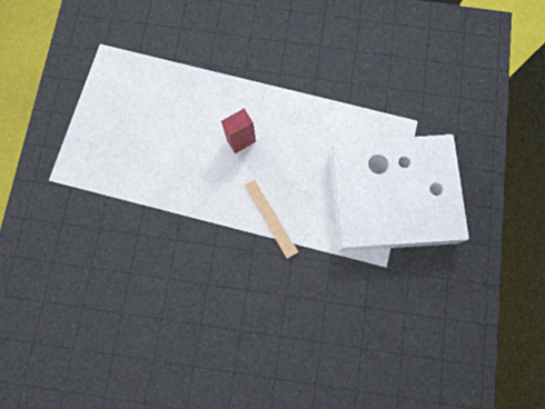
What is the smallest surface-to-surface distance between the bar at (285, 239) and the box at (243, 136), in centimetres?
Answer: 5.0 centimetres
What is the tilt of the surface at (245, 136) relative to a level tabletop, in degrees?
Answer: 90 deg
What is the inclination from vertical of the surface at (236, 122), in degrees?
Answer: 90 deg
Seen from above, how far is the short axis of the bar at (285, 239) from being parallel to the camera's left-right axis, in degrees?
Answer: 28 deg
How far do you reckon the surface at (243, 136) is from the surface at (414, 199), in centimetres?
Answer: 26.0 centimetres
